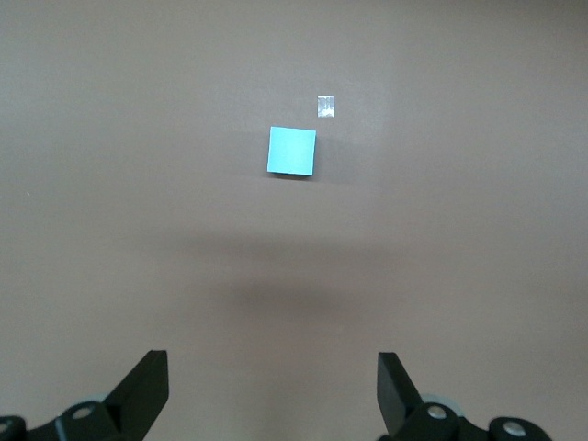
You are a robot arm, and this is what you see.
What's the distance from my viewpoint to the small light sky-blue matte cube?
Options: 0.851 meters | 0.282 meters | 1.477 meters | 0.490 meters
0.490 meters
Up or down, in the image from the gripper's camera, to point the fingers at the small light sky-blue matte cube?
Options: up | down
up
